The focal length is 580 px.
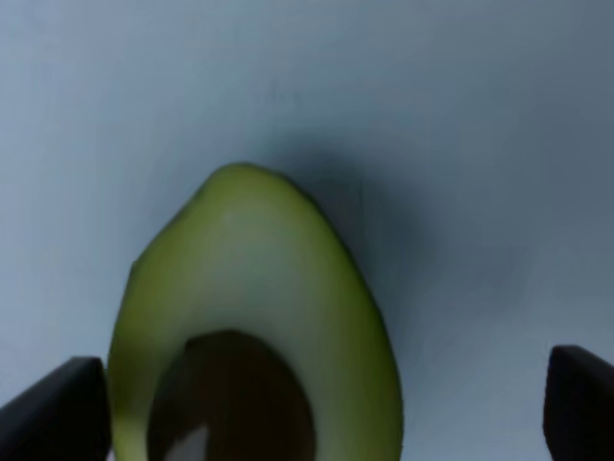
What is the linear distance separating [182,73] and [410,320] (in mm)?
88

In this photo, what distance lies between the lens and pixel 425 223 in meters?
0.152

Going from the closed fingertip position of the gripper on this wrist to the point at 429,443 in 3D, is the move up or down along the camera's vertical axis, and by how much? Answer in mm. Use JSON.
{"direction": "down", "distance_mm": 33}

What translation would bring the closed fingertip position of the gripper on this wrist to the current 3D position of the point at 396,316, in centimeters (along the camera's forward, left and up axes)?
(4.2, -2.2, 0.7)

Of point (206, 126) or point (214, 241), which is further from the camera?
point (206, 126)

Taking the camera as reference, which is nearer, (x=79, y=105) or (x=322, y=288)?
(x=322, y=288)

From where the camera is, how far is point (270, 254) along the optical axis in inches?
4.23

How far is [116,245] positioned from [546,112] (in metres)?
0.114

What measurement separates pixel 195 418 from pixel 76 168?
0.257 ft

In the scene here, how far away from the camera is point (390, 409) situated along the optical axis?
113 millimetres

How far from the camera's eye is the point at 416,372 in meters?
0.168

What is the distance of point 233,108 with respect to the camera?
0.468 ft

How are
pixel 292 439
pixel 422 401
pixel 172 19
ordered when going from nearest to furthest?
pixel 292 439
pixel 172 19
pixel 422 401

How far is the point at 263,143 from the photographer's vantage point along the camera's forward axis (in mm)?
145

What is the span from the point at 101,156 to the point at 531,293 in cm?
11.8

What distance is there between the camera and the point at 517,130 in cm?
14.3

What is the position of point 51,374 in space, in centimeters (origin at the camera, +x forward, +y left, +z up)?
(10.8, 4.7, -2.6)

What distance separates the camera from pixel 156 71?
0.140m

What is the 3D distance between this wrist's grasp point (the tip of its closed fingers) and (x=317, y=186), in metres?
0.051

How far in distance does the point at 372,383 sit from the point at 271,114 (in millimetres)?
69

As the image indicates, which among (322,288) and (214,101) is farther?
(214,101)

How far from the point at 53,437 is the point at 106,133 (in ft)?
0.251

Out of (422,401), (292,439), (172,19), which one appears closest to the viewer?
(292,439)

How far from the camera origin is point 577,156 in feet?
0.475

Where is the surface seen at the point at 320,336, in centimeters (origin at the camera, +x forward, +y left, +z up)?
(10.8, -0.2, -1.9)

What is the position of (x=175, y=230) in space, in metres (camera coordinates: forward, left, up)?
(0.113, 0.026, 0.000)

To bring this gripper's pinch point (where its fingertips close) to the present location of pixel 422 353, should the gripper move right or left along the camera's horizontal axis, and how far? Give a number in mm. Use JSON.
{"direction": "right", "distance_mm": 30}
